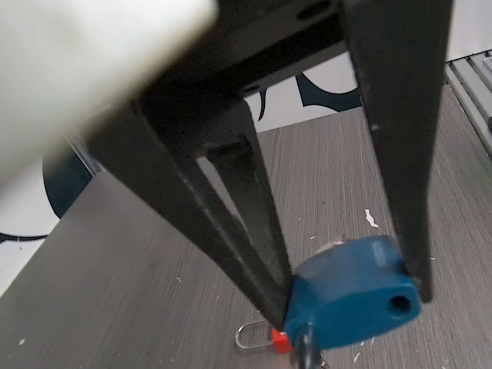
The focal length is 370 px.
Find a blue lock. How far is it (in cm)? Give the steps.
Pixel: (355, 297)
Opposite edges: (286, 317), (405, 272)
Size in the image = sqrt((405 - 286)^2 + (317 - 272)^2) = 127 px
True size ≈ 3.6 cm
Distance from the camera = focal length * true size / size in the image = 370 * 3.6 / 127 = 10.5 cm
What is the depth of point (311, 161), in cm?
56.6
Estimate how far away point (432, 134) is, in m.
0.077
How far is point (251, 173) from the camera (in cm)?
13.0
